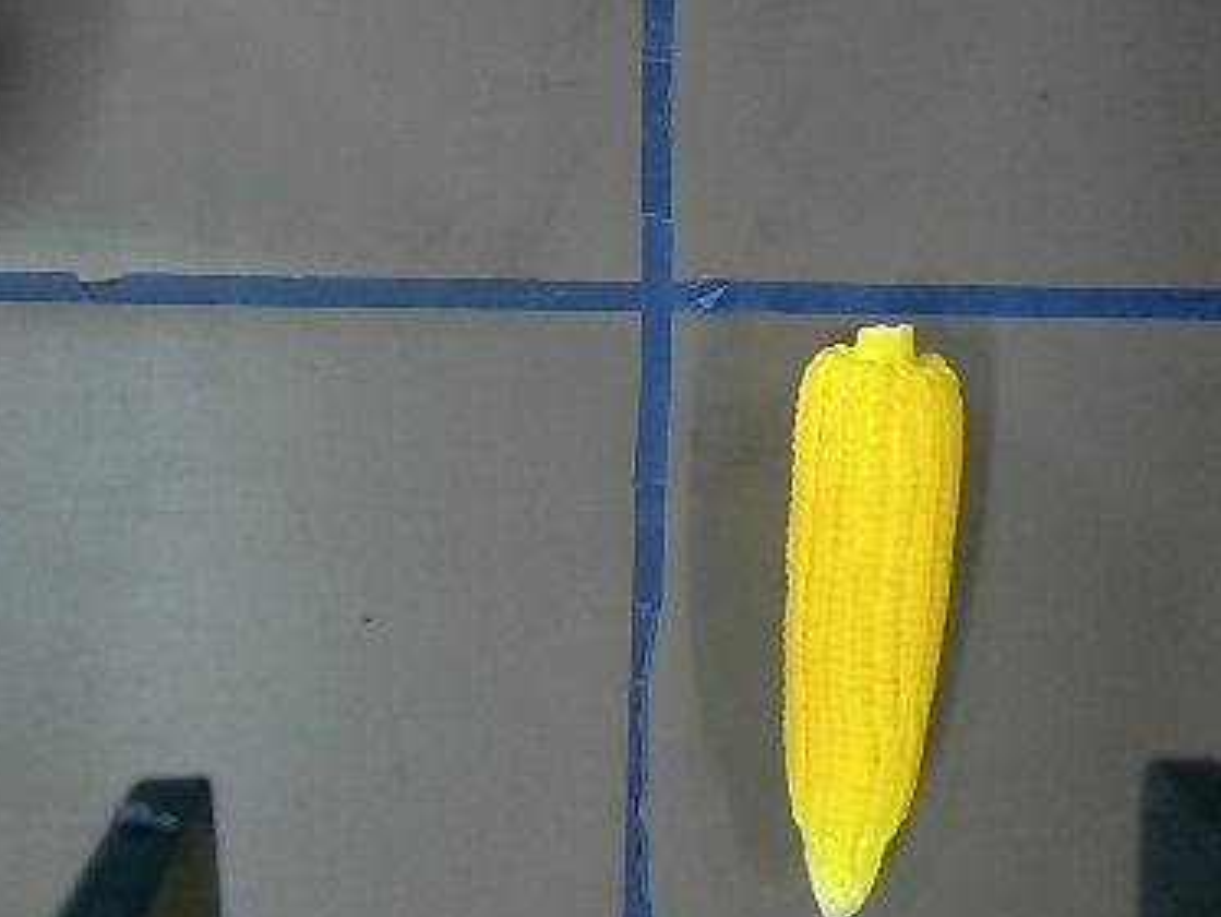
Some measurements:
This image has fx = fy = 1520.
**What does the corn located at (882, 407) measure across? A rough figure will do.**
about 5 centimeters

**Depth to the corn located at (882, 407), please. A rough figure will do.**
about 45 centimeters

